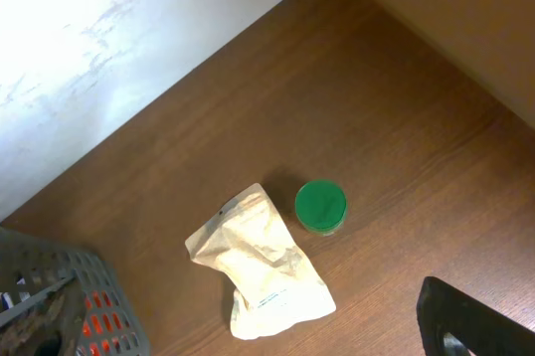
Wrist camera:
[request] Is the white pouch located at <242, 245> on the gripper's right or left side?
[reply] Left
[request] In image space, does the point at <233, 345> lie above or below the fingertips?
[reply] Below
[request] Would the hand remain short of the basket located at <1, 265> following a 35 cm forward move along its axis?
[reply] No
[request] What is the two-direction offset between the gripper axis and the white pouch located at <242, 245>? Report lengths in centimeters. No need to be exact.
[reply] Left: 2 cm; down: 22 cm
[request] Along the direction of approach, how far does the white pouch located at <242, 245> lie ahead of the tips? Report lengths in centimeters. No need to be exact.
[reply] 31 cm
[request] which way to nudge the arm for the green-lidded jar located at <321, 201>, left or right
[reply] Right
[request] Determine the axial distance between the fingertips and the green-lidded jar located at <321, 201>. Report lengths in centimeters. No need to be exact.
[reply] 29 cm
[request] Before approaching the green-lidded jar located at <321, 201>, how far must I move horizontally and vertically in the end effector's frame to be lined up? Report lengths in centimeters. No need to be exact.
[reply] Right: 9 cm; down: 13 cm
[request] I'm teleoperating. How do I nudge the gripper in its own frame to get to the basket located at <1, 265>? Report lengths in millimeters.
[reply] Left: 255 mm; down: 144 mm; forward: 181 mm
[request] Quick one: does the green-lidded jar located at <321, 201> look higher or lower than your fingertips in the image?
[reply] Higher
